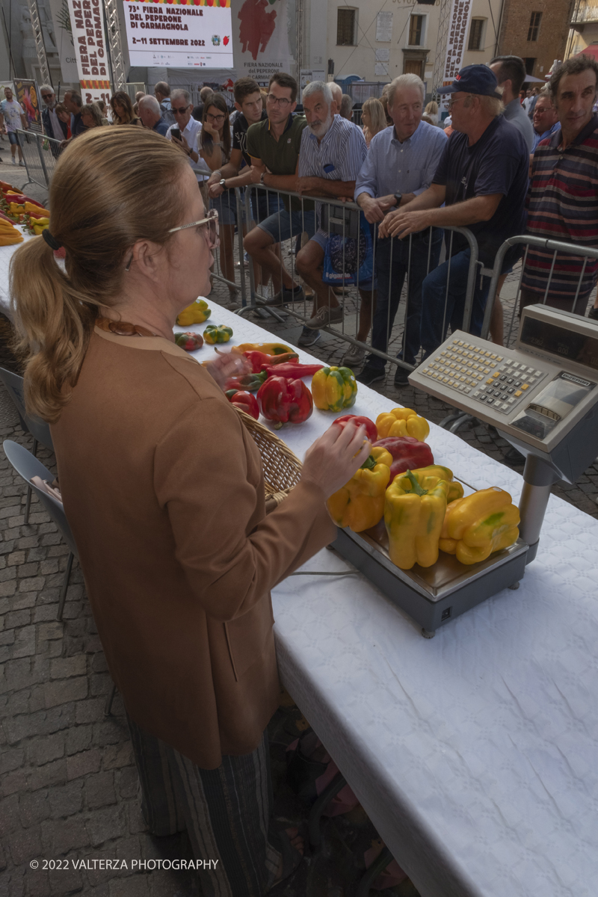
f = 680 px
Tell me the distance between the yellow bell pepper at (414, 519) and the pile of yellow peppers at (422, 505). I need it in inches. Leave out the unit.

1.1

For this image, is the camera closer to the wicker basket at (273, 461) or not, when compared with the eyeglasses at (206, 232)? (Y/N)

N

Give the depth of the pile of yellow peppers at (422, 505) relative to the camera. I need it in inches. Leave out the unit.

46.5

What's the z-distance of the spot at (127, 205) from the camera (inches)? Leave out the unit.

35.8

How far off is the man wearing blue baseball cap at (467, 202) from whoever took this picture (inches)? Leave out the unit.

106.3

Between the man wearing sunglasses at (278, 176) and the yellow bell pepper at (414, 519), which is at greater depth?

man wearing sunglasses

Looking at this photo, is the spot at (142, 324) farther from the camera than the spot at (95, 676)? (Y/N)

N

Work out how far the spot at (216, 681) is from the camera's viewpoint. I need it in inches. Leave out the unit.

43.1

